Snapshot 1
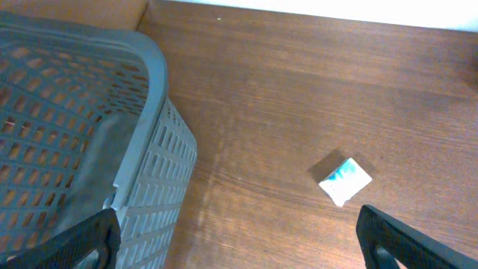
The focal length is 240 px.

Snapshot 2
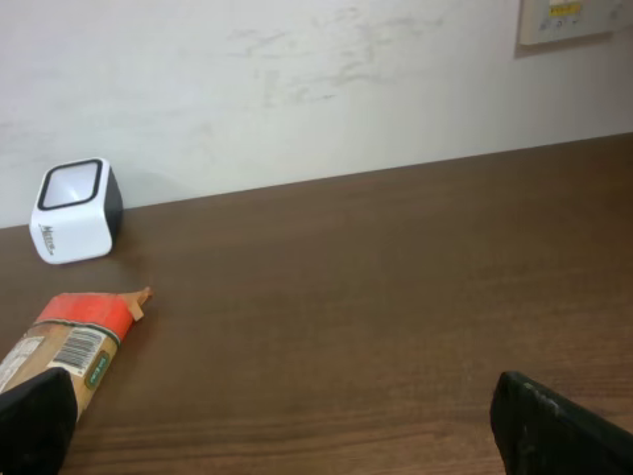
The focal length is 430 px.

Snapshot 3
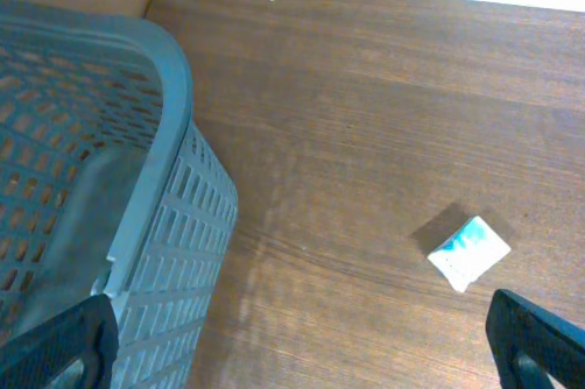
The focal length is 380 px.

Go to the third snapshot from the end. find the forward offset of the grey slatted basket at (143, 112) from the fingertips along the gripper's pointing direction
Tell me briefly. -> 14.2 cm along the approach axis.
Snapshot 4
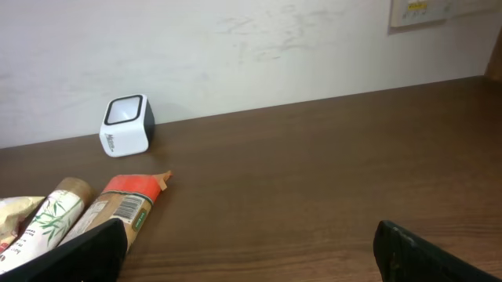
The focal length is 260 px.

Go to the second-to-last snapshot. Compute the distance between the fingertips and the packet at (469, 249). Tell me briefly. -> The fingertips are 37.8 cm from the packet at (469, 249).
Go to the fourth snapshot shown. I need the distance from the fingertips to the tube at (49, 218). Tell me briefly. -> Estimated at 35.1 cm.
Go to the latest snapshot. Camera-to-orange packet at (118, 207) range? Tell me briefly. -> It's 32.9 cm away.
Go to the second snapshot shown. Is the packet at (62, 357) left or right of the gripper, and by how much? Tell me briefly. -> About 16.7 cm to the left.
